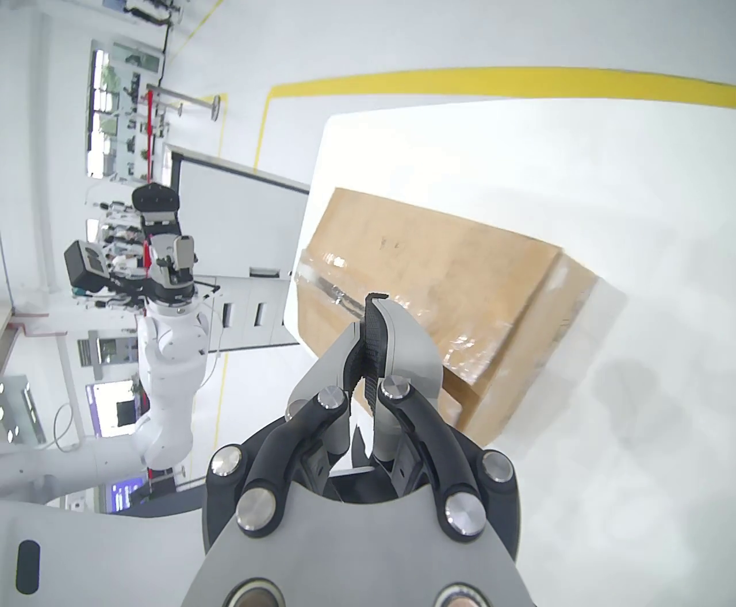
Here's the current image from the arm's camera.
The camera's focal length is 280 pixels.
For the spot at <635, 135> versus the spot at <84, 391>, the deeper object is the spot at <84, 391>.
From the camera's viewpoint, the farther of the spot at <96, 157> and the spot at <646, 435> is the spot at <96, 157>.
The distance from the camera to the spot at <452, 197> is 436 millimetres.
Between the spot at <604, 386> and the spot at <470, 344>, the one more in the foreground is the spot at <470, 344>.
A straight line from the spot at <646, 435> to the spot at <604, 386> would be 57 millimetres long.
